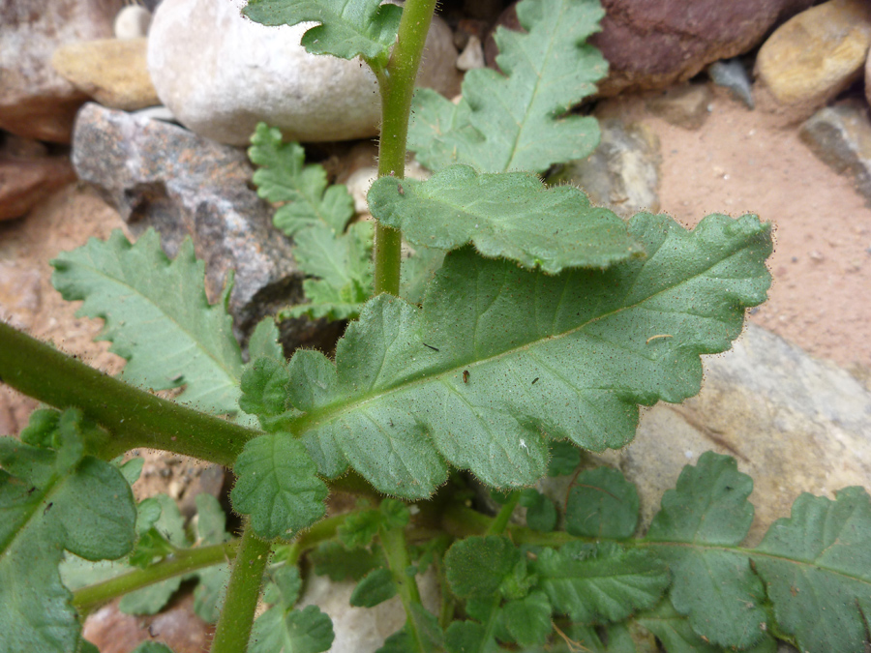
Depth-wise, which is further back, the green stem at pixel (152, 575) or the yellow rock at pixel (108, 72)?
yellow rock
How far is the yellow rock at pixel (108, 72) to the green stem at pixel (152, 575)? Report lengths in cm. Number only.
14.2
